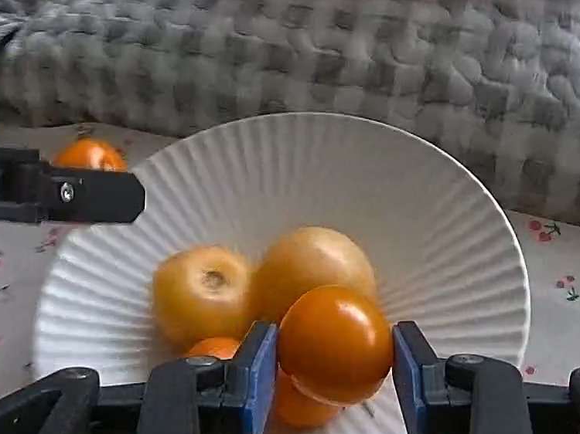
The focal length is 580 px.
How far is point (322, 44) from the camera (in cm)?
31.5
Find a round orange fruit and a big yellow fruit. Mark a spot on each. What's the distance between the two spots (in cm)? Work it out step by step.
Round orange fruit: pixel (336, 355), depth ≈ 13.2 cm
Big yellow fruit: pixel (309, 258), depth ≈ 23.2 cm
Difference across the image ≈ 1.7 cm
Depth difference = 23.2 - 13.2 = 10.0 cm
Distance = √(difference across the image² + depth difference²) = √(1.7² + 10.0²) = 10.1 cm
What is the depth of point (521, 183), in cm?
28.7
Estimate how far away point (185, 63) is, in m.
0.33
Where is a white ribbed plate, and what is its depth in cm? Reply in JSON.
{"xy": [237, 184], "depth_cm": 29.0}
